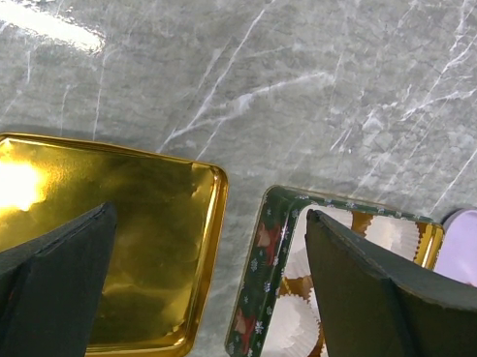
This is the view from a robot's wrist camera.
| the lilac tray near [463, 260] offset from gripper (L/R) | Right: 293 mm. |
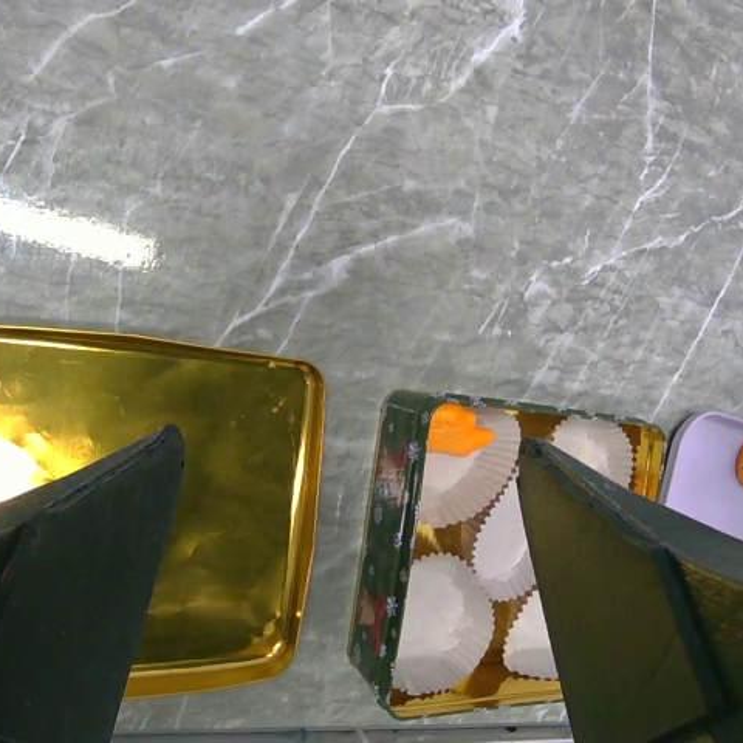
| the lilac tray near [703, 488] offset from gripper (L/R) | Right: 258 mm. |
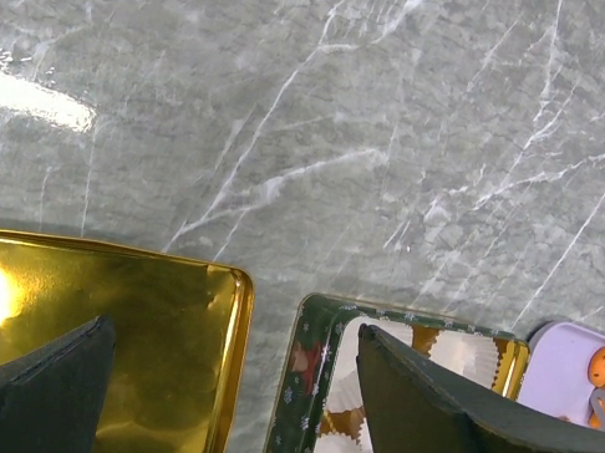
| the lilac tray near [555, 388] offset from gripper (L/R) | Right: 290 mm. |
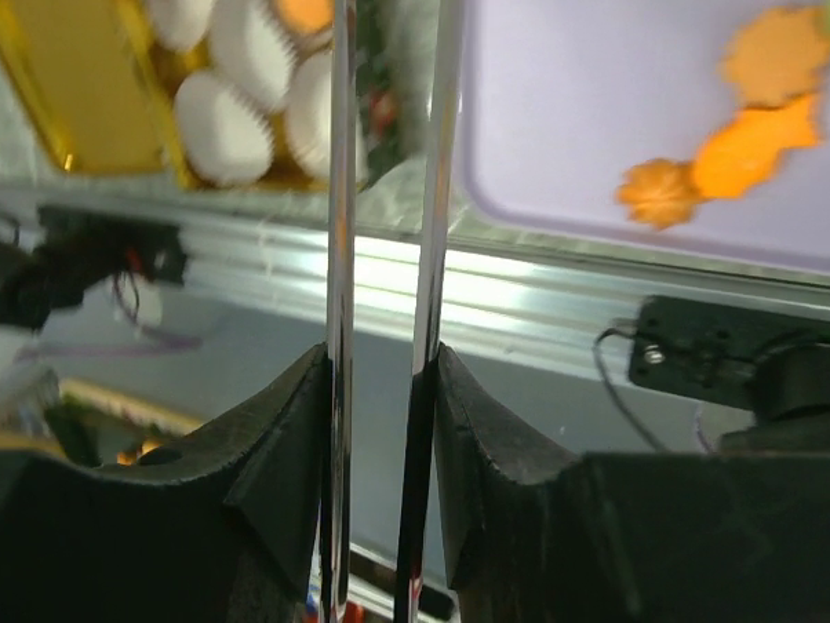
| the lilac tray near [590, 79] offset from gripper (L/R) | Right: 108 mm. |
